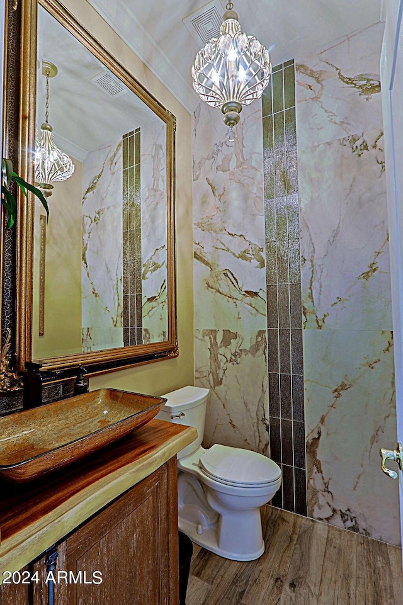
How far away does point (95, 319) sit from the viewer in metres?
1.63

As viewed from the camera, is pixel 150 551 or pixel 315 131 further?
pixel 315 131

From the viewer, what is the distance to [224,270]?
2.31 metres

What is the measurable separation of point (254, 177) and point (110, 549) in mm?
2117

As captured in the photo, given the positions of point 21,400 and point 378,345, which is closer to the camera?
point 21,400

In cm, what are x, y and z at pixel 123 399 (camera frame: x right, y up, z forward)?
(-33, -41, 135)

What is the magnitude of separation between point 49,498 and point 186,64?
2.47 metres

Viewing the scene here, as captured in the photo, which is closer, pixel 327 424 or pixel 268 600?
pixel 268 600

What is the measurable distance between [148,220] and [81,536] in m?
1.62

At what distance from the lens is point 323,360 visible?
1948mm

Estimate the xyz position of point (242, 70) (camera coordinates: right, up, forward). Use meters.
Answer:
(0.21, 1.19, 1.65)

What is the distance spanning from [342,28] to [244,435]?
2.59m

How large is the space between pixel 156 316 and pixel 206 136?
1420 millimetres

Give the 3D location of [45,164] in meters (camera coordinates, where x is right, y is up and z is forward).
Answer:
(-0.67, 0.59, 1.38)

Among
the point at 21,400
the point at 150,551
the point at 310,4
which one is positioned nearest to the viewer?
the point at 150,551

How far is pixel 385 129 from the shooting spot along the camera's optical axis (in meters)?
0.99

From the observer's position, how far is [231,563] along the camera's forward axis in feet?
5.41

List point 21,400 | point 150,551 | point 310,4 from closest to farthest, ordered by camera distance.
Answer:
point 150,551
point 21,400
point 310,4

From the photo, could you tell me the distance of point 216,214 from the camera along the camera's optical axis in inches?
92.7

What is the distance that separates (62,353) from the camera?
142cm

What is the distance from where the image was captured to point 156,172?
6.79ft

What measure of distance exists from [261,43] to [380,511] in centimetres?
285

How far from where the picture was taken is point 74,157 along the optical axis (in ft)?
5.06
